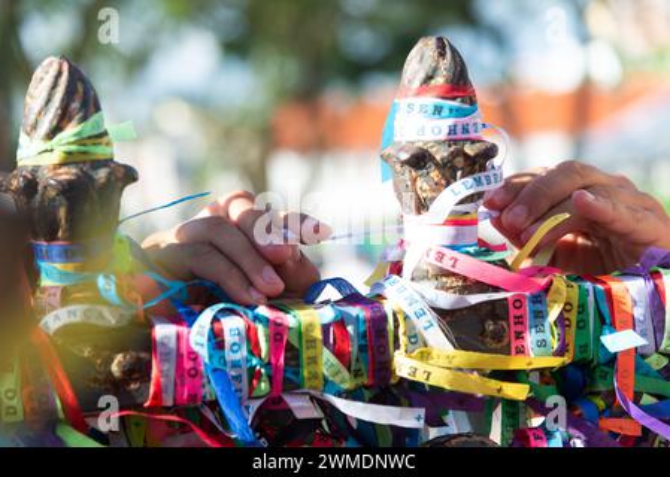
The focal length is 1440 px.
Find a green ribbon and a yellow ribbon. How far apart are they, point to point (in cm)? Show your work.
Green ribbon: at (75, 143), depth ≈ 85.8 cm
Yellow ribbon: at (537, 239), depth ≈ 94.2 cm
Difference in the image plane ≈ 29.3 cm
Depth difference = 94.2 - 85.8 = 8.4 cm
Distance = √(difference in the image plane² + depth difference²) = √(29.3² + 8.4²) = 30.5 cm
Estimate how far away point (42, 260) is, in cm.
86.8
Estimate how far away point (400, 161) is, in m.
0.89
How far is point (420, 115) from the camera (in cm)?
89.0
